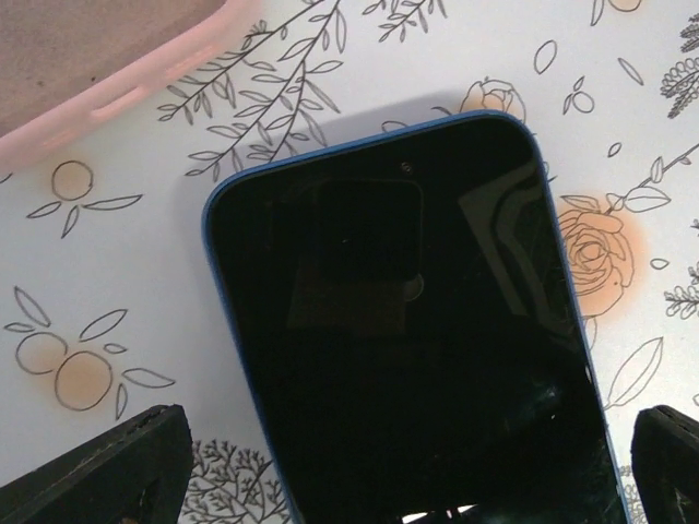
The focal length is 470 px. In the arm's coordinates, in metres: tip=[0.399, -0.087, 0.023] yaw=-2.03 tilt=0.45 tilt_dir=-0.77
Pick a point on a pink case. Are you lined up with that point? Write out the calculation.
Pink case: at (14, 115)
Where the gripper would land: (410, 423)
Gap right in the picture ≈ -0.078 m
Gap up in the picture ≈ 0.065 m
Picture right, in the arm's axes = (cos(yaw), sin(yaw)) = (cos(-2.03), sin(-2.03)) = (-0.443, -0.896)
Picture up, in the arm's axes = (-sin(yaw), cos(yaw)) = (0.896, -0.443)
Move = gap right * picture right + gap up * picture up = -0.078 * (-0.443, -0.896) + 0.065 * (0.896, -0.443) = (0.093, 0.041) m
Target = tip + move = (0.399, -0.087) + (0.093, 0.041) = (0.492, -0.046) m
Distance to move = sqrt(0.093^2 + 0.041^2) = 0.102 m
Lined up (within 0.02 m)? 0.102 >= 0.02, so no
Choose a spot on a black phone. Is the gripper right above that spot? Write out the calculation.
Black phone: at (387, 259)
Where the gripper would land: (410, 423)
Gap right in the picture ≈ -0.004 m
Gap up in the picture ≈ 0.035 m
Picture right, in the arm's axes = (cos(yaw), sin(yaw)) = (cos(-2.03), sin(-2.03)) = (-0.443, -0.896)
Picture up, in the arm's axes = (-sin(yaw), cos(yaw)) = (0.896, -0.443)
Move = gap right * picture right + gap up * picture up = -0.004 * (-0.443, -0.896) + 0.035 * (0.896, -0.443) = (0.033, -0.012) m
Target = tip + move = (0.399, -0.087) + (0.033, -0.012) = (0.432, -0.099) m
Distance to move = sqrt(0.033^2 + (-0.012)^2) = 0.035 m
Lined up (within 0.02 m)? 0.035 >= 0.02, so no
